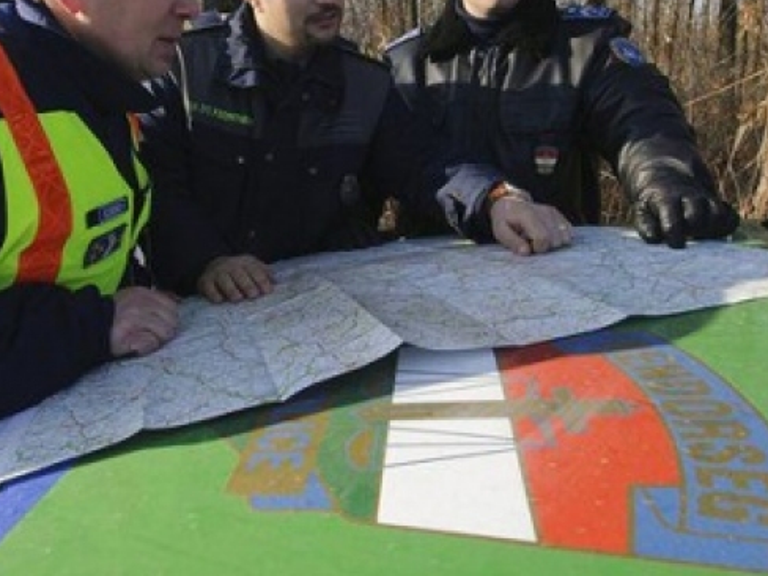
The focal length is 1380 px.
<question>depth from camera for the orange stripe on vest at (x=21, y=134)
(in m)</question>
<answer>About 1.93m</answer>
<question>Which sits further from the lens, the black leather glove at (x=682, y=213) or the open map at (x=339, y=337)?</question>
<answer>The black leather glove</answer>
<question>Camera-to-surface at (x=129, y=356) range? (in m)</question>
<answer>About 1.96m</answer>
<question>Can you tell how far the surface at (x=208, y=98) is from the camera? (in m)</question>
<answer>About 2.69m</answer>
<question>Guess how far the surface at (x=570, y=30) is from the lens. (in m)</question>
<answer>About 3.06m</answer>
